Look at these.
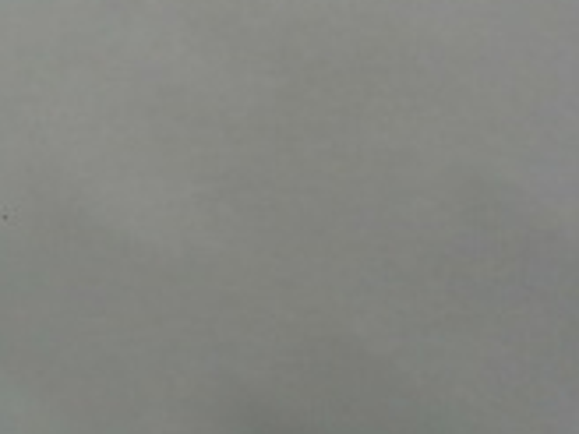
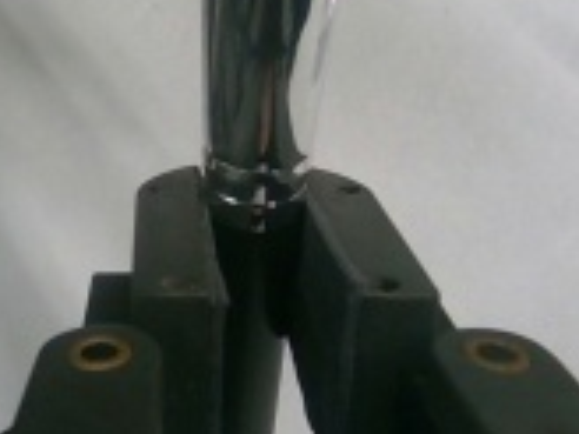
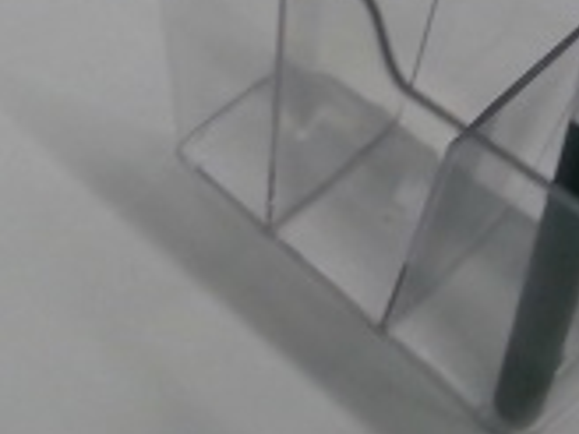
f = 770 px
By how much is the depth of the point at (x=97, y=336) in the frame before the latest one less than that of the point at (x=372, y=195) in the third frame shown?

9.5cm.

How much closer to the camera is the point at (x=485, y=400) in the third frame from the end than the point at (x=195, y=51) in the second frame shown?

7.3cm.

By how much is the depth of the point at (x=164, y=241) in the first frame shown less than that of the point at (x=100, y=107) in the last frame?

6.5cm.

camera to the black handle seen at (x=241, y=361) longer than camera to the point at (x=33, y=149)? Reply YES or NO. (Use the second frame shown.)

NO.

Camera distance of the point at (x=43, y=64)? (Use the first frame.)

20.0cm.

